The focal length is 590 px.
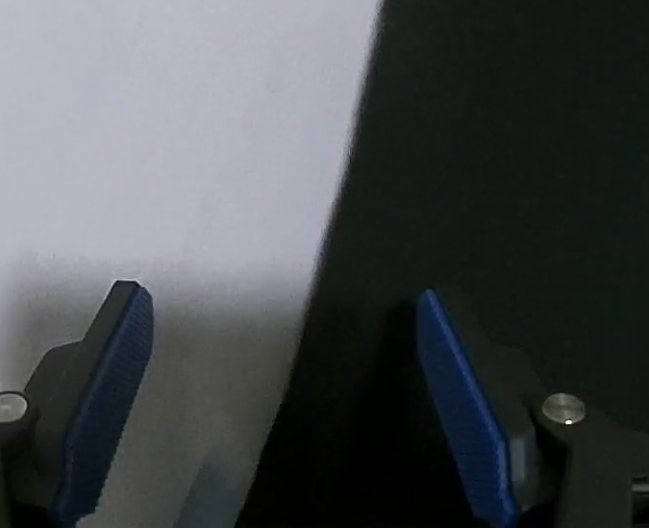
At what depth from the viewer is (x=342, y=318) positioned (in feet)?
0.53

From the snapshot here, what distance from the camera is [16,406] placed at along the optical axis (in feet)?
0.25

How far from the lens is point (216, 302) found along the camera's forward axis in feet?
0.53

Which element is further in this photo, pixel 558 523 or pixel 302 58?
pixel 302 58

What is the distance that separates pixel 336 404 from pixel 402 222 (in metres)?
0.05

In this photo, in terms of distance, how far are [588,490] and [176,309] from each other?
120 millimetres

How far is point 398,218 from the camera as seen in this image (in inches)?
6.47

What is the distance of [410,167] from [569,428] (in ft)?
0.34

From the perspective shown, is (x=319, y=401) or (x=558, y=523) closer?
(x=558, y=523)

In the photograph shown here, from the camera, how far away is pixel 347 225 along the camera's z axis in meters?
0.17

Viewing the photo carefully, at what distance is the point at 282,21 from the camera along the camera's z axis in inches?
6.69

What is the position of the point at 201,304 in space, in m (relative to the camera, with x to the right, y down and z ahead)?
(-0.033, 0.012, 0.160)

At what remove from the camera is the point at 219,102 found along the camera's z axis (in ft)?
0.54

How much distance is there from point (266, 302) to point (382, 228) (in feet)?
0.12

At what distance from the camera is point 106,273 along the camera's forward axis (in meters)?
0.16

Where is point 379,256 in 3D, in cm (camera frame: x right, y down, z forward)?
(1.5, -0.2, 16.3)

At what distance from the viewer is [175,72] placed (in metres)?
0.17

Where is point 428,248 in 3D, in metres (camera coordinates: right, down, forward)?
(0.028, -0.004, 0.162)
